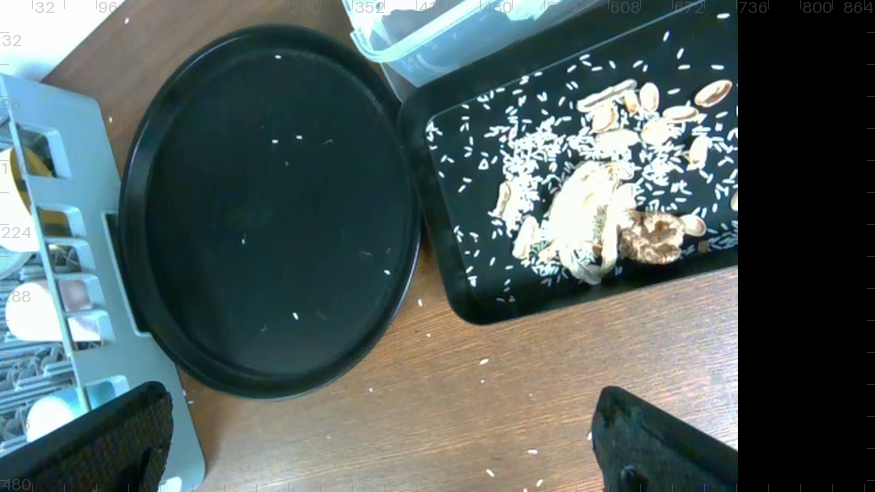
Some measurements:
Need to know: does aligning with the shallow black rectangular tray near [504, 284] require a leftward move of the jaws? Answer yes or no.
no
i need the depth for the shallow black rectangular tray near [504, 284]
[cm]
around 35.0 cm
